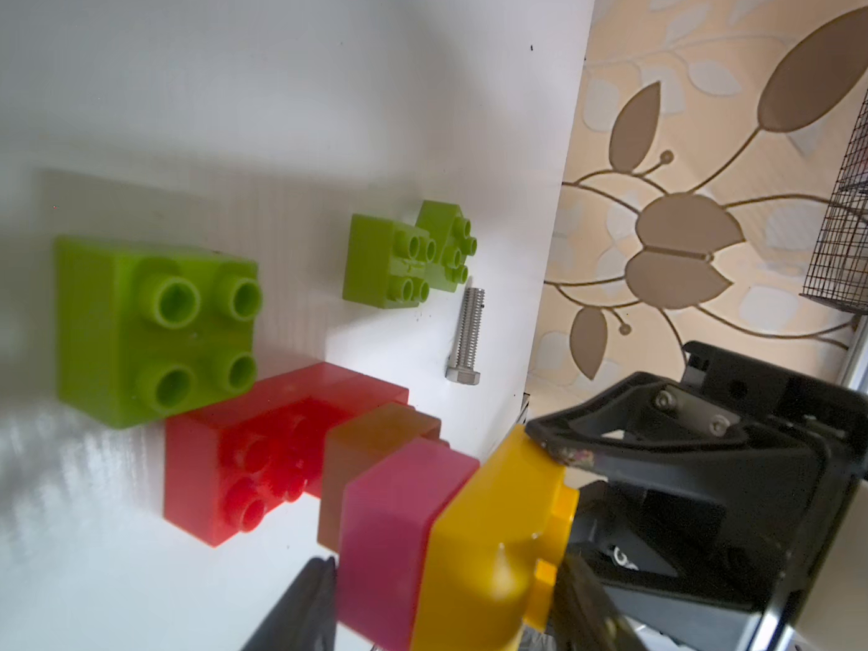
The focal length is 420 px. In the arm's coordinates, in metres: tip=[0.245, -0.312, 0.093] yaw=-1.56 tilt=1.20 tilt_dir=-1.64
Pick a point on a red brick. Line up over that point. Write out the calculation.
Red brick: pixel (231, 468)
Spot straight below the gripper: (264, 506)
Offset right in the picture ~ -0.003 m
Offset up in the picture ~ 0.015 m
Picture right, in the arm's axes = (cos(yaw), sin(yaw)) = (cos(-1.56), sin(-1.56)) = (0.011, -1.000)
Picture up, in the arm's axes = (-sin(yaw), cos(yaw)) = (1.000, 0.011)
Move = offset right * picture right + offset up * picture up = -0.003 * (0.011, -1.000) + 0.015 * (1.000, 0.011) = (0.015, 0.003) m
Goal = tip + move = (0.245, -0.312) + (0.015, 0.003) = (0.260, -0.309) m
Length of the move = sqrt(0.015**2 + 0.003**2) = 0.015 m
Lined up before the move (within 0.02 m)? 0.015 < 0.02, so yes
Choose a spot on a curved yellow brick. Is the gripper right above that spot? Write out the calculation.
Curved yellow brick: pixel (490, 552)
Spot straight below the gripper: (264, 506)
Offset right in the picture ~ -0.003 m
Offset up in the picture ~ 0.020 m, after correcting for the viewing angle (in raw pixels, the point is below the landing spot)
Picture right, in the arm's axes = (cos(yaw), sin(yaw)) = (cos(-1.56), sin(-1.56)) = (0.011, -1.000)
Picture up, in the arm's axes = (-sin(yaw), cos(yaw)) = (1.000, 0.011)
Move = offset right * picture right + offset up * picture up = -0.003 * (0.011, -1.000) + 0.020 * (1.000, 0.011) = (0.020, 0.003) m
Goal = tip + move = (0.245, -0.312) + (0.020, 0.003) = (0.265, -0.309) m
Length of the move = sqrt(0.020**2 + 0.003**2) = 0.02022 m
Lined up (within 0.02 m)? 0.02022 >= 0.02, so no
